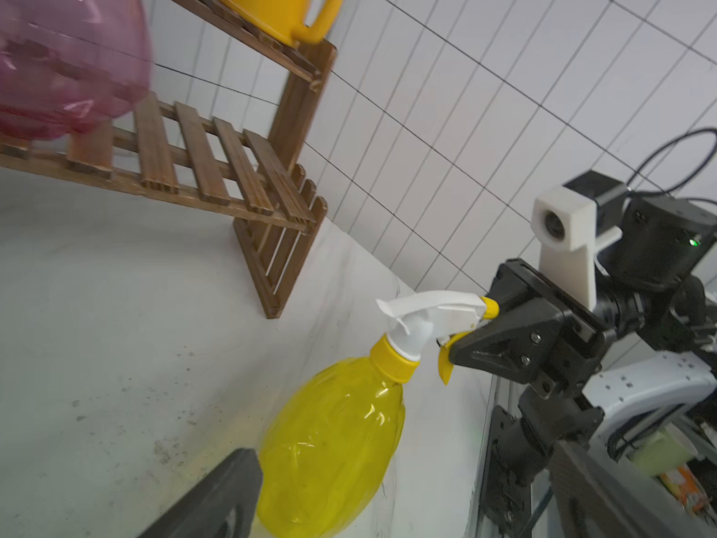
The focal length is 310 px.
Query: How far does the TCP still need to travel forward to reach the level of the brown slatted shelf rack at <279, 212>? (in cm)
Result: That'd be 26.8 cm.
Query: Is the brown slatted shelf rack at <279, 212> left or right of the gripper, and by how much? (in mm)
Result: 118 mm left, approximately.
